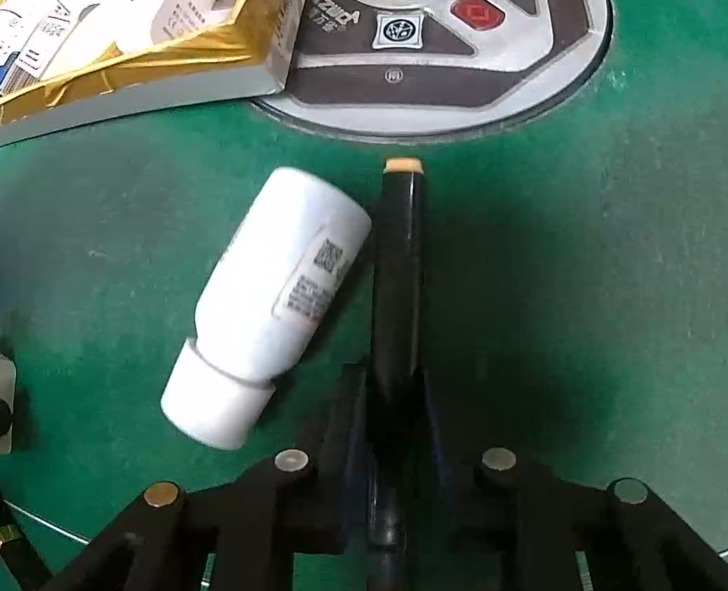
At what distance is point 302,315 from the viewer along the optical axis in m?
0.112

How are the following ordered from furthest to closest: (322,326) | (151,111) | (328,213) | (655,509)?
(151,111)
(322,326)
(328,213)
(655,509)

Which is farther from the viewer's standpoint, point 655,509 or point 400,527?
point 400,527

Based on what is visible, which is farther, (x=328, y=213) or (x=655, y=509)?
(x=328, y=213)

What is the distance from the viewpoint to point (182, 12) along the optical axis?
0.122 meters

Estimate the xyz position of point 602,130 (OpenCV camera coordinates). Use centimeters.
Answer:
(8.8, -6.1, 13.3)

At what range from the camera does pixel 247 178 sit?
15.0 cm

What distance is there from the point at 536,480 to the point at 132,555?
0.072m

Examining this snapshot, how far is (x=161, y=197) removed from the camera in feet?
0.509

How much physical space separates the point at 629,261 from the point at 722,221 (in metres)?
0.050

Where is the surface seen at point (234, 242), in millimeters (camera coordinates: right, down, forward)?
(-36, -14, 114)

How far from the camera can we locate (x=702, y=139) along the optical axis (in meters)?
0.125

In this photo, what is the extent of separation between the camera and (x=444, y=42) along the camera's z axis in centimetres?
14.7

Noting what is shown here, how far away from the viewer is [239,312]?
0.358ft

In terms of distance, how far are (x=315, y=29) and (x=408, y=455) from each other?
0.167m

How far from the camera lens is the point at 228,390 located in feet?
0.362

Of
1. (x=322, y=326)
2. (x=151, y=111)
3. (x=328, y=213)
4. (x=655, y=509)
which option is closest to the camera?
(x=655, y=509)

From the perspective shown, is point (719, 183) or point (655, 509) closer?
point (655, 509)

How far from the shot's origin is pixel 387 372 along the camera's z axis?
11.3cm

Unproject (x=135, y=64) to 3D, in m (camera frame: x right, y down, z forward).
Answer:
(-0.080, -0.076, 0.116)

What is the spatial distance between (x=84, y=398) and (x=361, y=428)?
12.8 cm

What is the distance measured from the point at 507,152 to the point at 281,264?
86mm

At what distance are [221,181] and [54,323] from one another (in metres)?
0.103
